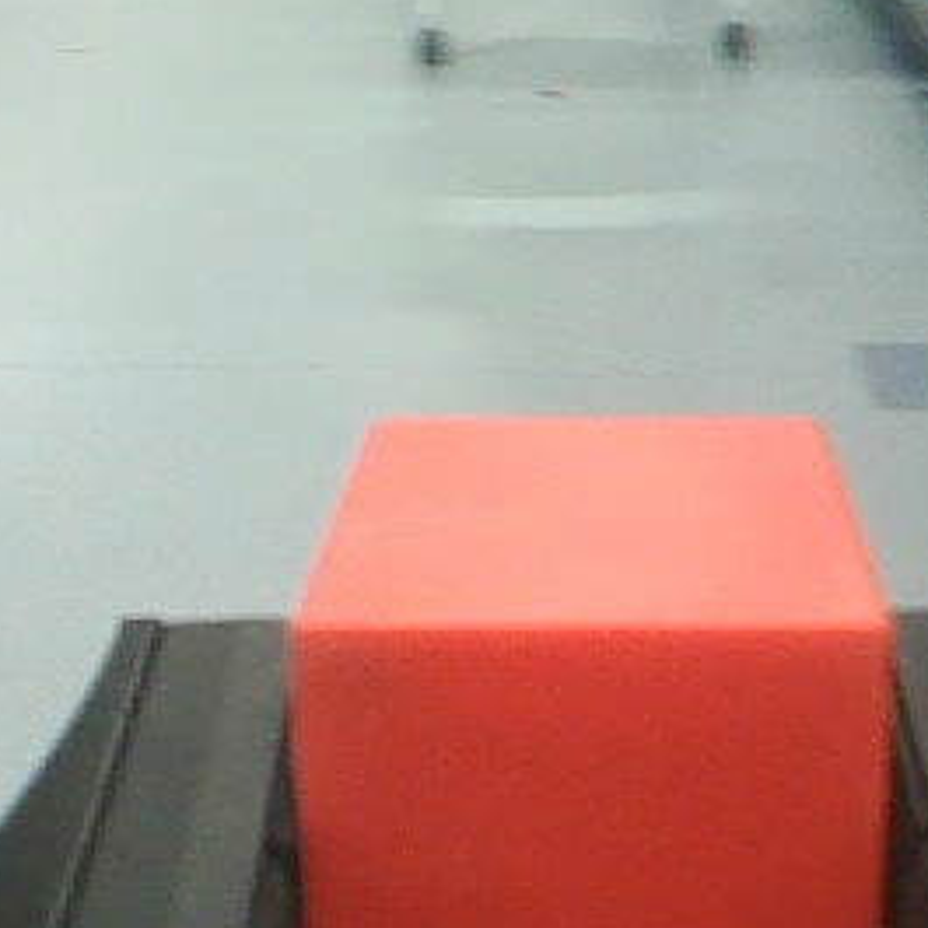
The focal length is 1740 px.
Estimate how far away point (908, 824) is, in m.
0.101
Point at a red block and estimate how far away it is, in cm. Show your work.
Location: (593, 646)
Edges: (299, 772), (887, 772)
Size in pixels = 887 - 299 = 588 px
True size: about 3.4 cm
Depth = focal length * true size / size in pixels = 1740 * 3.4 / 588 = 10.1 cm
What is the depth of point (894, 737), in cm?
10.3
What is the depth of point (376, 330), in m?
1.964
